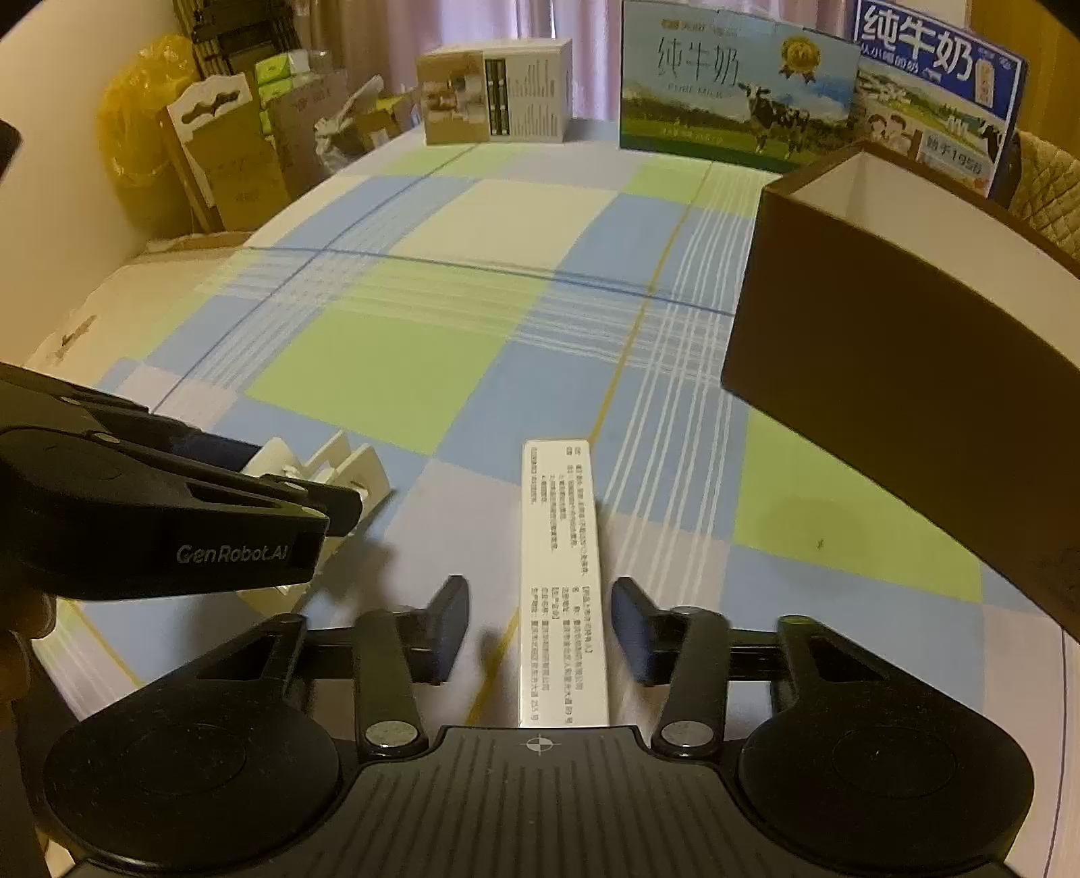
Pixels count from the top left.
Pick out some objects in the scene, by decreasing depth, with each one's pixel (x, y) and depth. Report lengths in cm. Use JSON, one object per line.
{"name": "brown cardboard box", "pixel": [374, 129], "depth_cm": 93.3}
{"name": "brown cardboard box", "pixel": [244, 172], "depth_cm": 93.2}
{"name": "brown cardboard box", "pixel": [400, 107], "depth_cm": 90.9}
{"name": "brown cardboard box", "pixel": [293, 115], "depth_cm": 89.1}
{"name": "white and brown box", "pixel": [521, 90], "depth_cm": 48.5}
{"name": "blue milk carton box", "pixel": [754, 90], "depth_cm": 41.4}

